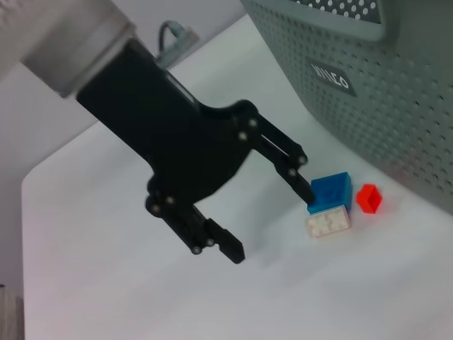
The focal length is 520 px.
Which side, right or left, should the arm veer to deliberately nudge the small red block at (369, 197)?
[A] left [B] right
[B]
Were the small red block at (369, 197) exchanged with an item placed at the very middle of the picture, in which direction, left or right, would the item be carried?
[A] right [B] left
[A]
